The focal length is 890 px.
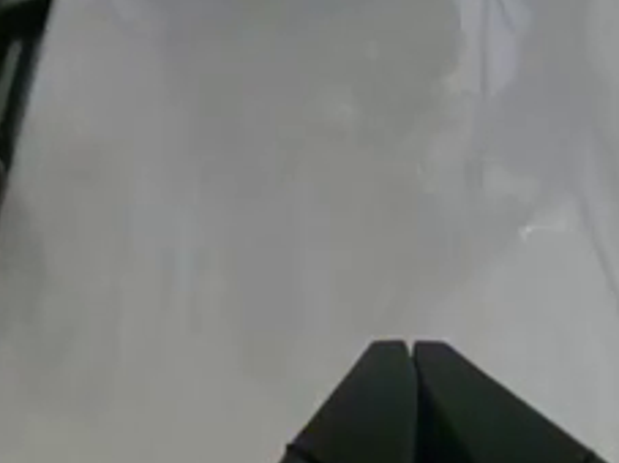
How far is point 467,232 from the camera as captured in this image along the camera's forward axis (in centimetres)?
25.9

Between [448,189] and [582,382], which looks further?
[448,189]

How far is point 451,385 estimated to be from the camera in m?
0.090

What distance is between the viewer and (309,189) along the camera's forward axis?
28.6 cm

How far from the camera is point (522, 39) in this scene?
31.6cm

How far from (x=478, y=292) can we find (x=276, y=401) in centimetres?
6.2

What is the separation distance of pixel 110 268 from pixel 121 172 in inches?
1.80

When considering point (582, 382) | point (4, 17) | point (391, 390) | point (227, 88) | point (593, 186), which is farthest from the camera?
point (4, 17)

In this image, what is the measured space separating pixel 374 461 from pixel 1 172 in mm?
267

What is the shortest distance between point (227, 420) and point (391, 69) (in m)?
0.150

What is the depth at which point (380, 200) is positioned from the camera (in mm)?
276

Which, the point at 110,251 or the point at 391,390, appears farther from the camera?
the point at 110,251

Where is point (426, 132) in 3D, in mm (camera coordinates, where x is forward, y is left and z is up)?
(294, -39, 33)

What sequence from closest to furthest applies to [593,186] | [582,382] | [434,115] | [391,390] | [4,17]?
[391,390]
[582,382]
[593,186]
[434,115]
[4,17]

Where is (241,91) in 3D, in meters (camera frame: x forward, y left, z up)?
(0.332, 0.025, 0.053)

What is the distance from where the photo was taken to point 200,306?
0.261m

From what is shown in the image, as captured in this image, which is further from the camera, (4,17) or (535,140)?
(4,17)

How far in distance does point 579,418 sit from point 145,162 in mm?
174

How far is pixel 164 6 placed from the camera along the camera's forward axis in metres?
0.387

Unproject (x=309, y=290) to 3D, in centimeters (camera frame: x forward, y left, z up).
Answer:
(25.7, 0.0, -1.7)

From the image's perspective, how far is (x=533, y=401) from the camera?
216mm

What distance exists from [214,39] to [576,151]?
0.159m

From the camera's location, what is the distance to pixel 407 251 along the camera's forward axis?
10.19 inches
